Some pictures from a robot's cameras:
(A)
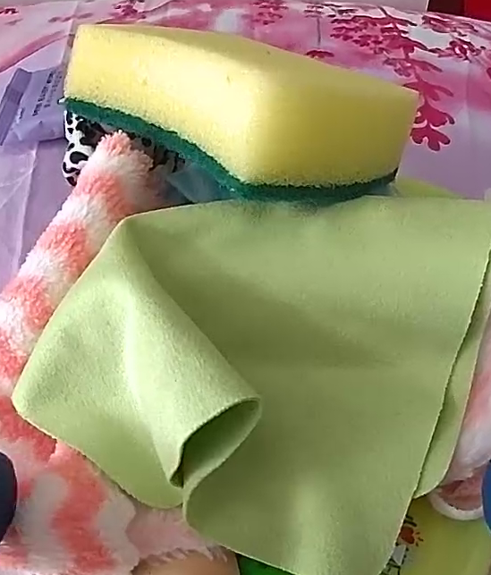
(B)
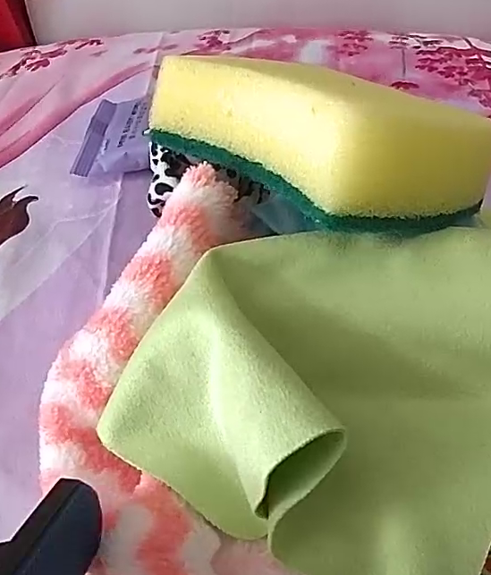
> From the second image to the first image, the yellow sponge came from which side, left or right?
Right.
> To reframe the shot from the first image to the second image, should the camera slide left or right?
Left.
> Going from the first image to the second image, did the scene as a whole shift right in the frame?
Yes.
